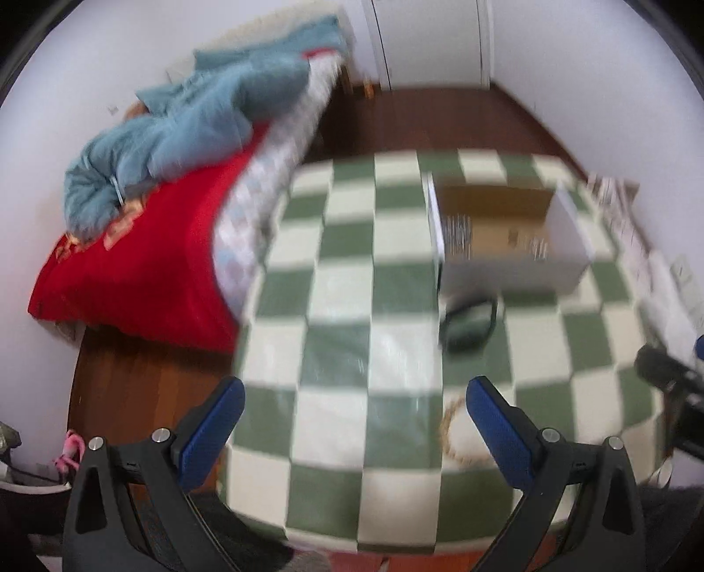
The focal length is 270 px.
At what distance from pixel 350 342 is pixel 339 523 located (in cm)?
19.4

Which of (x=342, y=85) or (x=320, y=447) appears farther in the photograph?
(x=342, y=85)

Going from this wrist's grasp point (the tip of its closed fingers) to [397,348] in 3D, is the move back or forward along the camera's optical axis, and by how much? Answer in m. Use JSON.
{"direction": "forward", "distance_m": 0.143}

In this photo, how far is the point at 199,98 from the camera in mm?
382

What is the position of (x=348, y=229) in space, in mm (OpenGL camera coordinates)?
(-8, 96, -367)

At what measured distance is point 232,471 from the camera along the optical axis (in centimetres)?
23.5

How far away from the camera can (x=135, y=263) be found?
407 millimetres

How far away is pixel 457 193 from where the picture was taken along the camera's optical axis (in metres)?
0.296

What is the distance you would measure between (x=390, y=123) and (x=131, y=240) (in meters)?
1.471

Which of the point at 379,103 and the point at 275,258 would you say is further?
the point at 379,103

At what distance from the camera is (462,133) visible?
118.2cm

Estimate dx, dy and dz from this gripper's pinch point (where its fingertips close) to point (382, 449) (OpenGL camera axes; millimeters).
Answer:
(27, -108, -96)

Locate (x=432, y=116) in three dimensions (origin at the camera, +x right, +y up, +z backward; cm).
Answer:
(47.9, 111.0, -132.6)

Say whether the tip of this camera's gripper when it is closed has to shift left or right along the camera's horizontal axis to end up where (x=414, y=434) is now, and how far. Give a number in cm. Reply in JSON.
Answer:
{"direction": "right", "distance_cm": 5.7}

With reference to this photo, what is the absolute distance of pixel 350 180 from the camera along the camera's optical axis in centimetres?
42.3

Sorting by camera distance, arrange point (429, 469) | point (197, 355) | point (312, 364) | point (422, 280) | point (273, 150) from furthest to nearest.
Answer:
point (197, 355) → point (273, 150) → point (422, 280) → point (312, 364) → point (429, 469)

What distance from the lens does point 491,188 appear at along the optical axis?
0.280 m

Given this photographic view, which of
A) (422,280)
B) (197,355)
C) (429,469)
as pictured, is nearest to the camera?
(429,469)

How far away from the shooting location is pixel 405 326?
283 mm

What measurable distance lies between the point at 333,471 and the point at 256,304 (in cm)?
22.4

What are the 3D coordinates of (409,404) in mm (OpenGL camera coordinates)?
(54, -102, -243)

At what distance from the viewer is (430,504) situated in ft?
0.622

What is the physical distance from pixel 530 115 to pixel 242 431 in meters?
2.010

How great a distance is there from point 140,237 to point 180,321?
0.207m

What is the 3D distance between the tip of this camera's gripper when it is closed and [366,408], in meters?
0.140

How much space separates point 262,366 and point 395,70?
2320mm

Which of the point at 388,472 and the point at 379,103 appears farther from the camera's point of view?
the point at 379,103
